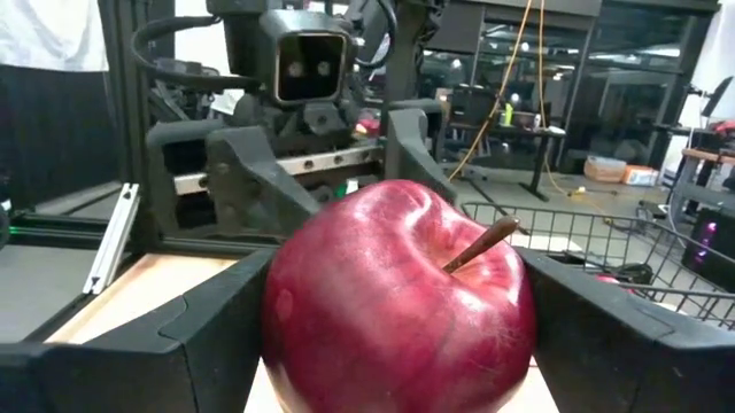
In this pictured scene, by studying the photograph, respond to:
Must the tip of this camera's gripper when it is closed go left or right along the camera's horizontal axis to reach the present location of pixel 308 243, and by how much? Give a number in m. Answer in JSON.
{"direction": "left", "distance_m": 0.022}

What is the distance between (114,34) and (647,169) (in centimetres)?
568.6

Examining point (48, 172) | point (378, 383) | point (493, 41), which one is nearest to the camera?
point (378, 383)

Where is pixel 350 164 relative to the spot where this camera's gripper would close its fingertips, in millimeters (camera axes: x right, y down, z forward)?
(-20, -43, 134)

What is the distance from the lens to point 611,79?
447.1 cm

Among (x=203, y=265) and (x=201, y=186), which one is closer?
(x=201, y=186)

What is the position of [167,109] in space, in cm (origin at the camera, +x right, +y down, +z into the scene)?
(-26.4, -12.4, 49.2)

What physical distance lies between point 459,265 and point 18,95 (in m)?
3.37

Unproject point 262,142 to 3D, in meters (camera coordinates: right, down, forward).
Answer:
(-0.053, -0.031, 0.191)

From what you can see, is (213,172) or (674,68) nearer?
(213,172)

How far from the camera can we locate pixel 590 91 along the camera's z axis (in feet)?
14.85

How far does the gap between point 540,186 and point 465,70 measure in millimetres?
1621

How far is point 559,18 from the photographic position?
421.4 centimetres

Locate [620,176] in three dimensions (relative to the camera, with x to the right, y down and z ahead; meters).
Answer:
(3.249, -0.338, 4.713)

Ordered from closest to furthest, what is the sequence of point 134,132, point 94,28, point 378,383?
point 378,383, point 134,132, point 94,28

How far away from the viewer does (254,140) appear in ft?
0.62

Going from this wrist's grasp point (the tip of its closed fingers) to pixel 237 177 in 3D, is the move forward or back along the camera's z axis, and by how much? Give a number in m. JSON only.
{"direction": "forward", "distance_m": 0.079}

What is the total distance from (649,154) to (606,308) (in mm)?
5820

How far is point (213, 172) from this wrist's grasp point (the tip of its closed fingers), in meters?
0.12

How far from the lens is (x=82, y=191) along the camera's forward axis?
3.00 m

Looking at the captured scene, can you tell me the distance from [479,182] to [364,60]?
4.16 metres

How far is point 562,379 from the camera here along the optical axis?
0.09 m

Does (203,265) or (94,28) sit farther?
(94,28)

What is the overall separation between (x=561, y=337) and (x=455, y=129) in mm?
4031

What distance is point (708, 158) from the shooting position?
116.41 inches

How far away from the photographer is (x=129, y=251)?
538 mm

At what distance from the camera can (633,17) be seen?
4268 mm
